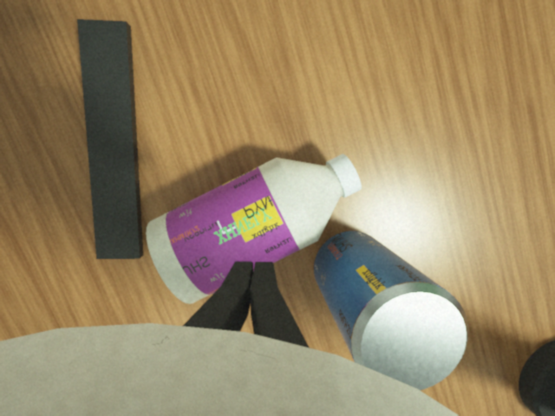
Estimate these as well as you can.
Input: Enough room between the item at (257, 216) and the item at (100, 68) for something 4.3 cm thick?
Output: No.
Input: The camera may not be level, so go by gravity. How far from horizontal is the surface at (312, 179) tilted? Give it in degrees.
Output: 44°.
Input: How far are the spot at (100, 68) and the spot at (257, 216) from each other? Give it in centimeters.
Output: 16.5 cm.
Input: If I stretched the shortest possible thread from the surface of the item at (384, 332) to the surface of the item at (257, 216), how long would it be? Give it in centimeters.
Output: 1.8 cm.
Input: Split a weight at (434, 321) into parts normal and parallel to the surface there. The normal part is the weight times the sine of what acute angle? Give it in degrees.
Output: 90°.
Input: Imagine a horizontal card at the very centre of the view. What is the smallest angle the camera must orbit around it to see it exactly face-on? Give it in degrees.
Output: 11°.
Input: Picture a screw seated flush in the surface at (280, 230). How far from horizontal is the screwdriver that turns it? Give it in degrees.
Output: 77°.
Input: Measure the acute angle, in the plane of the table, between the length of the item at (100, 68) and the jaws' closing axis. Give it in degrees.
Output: 90°.
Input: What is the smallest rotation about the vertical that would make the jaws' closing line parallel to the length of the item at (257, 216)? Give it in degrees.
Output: 27°.
